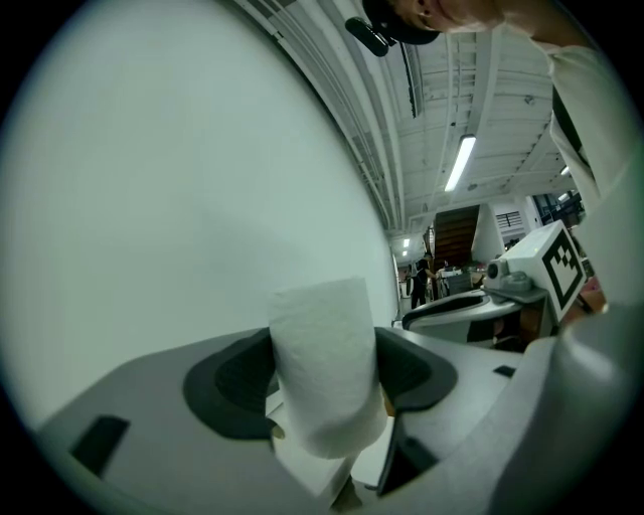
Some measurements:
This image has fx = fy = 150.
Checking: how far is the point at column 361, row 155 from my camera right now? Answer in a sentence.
The z-distance from the camera to the point at column 361, row 155 is 154.3 cm.

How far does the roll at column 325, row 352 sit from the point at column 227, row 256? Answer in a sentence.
The vector from the point at column 227, row 256 to the roll at column 325, row 352 has a length of 21.7 cm.

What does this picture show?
A fisheye view from a gripper holding a white roll beside a plain pale wall, with a person close by and a large room with ceiling lights behind.

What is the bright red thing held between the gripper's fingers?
It's white, not red.

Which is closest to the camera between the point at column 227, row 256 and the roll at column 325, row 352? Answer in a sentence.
Checking the point at column 227, row 256 against the roll at column 325, row 352, the one with less depth is the roll at column 325, row 352.

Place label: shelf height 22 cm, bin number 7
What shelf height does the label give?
22 cm

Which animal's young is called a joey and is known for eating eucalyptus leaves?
The koala

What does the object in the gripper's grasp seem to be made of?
Soft paper

